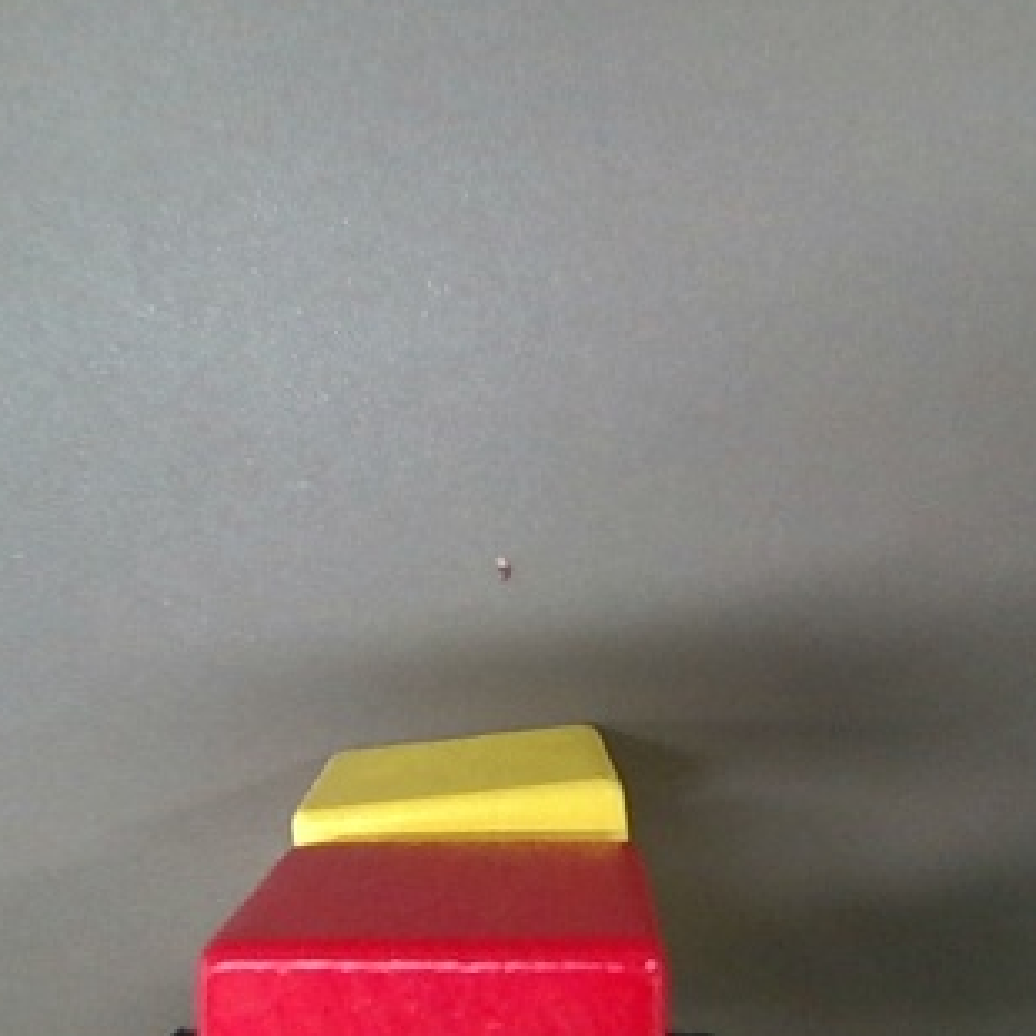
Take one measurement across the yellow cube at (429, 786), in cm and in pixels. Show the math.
Physical size ≈ 5.0 cm
Opposite edges: (308, 789), (618, 783)
Size in the image = √((618 − 308)² + (789 − 783)²) = 310 px
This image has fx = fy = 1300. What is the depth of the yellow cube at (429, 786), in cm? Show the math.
Distance = focal length × physical size / size in the image = 1300 × 5.0 / 310 = 21.0 cm
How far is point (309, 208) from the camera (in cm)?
22.7
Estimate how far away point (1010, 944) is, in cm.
24.4
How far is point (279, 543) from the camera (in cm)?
23.2
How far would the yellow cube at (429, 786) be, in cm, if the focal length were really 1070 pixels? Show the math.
Distance = focal length × physical size / size in the image = 1070 × 5.0 / 310 = 17.3 cm
